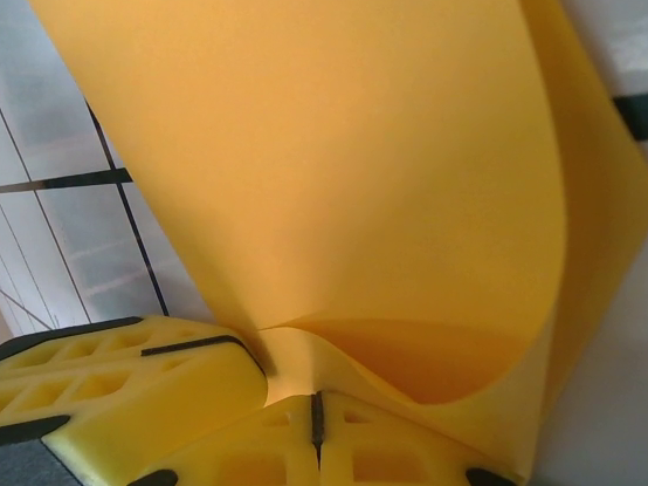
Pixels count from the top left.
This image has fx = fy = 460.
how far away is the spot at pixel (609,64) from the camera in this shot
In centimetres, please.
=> 4.0cm
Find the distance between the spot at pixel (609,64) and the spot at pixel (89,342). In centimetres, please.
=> 11.9cm
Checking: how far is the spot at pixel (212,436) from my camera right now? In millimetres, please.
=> 72mm
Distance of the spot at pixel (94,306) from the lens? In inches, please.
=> 7.9in
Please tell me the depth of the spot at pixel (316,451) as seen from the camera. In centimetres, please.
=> 6.8cm
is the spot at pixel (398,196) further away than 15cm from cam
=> No
